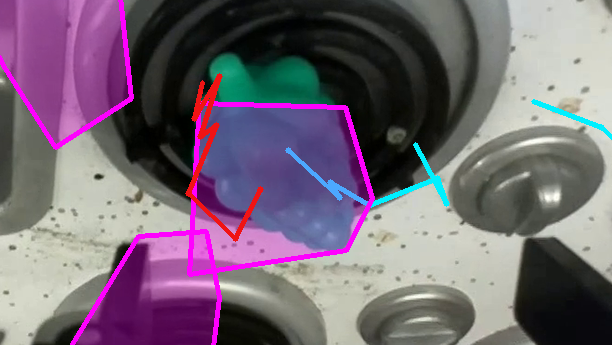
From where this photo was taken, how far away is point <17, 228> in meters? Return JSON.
{"estimate_m": 0.253}
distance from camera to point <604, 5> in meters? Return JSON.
{"estimate_m": 0.214}
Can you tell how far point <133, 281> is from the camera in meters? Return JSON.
{"estimate_m": 0.132}
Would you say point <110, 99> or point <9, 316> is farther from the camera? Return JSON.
{"estimate": "point <9, 316>"}
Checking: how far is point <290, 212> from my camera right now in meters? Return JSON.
{"estimate_m": 0.184}
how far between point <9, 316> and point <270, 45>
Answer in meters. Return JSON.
{"estimate_m": 0.199}
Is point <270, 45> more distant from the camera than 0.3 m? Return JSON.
{"estimate": false}
